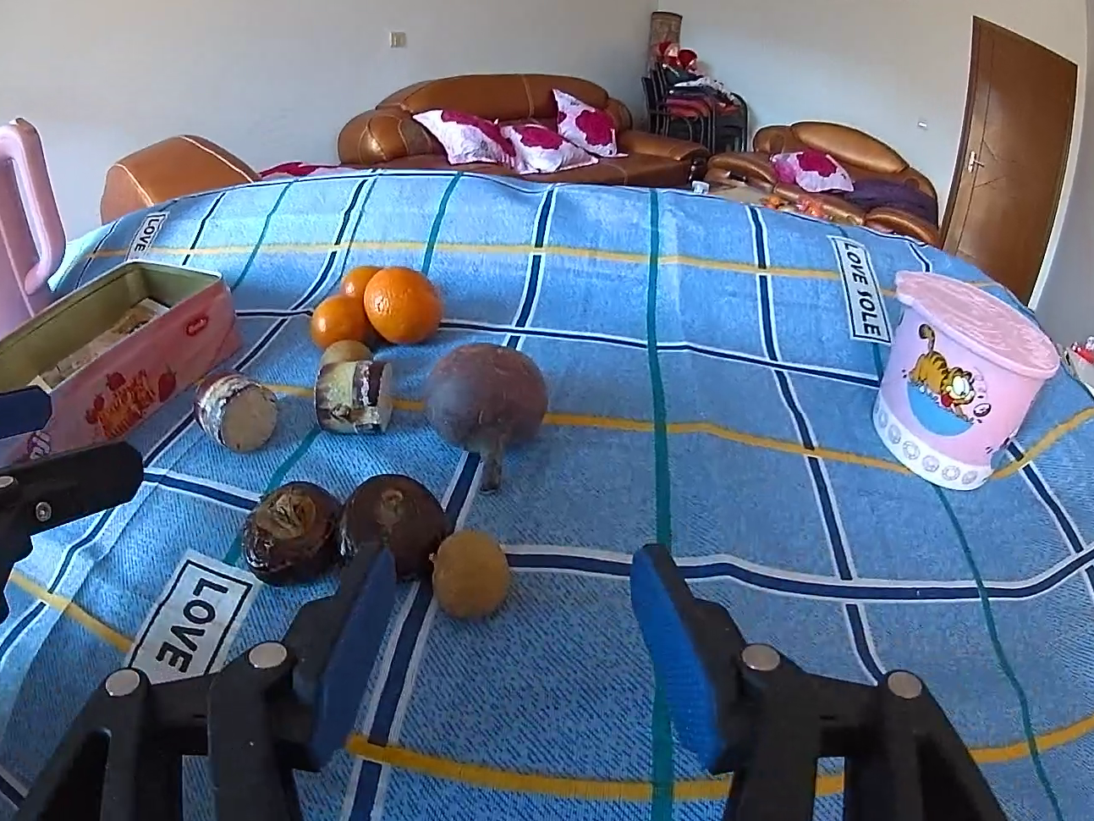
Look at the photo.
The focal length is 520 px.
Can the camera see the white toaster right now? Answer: Nope
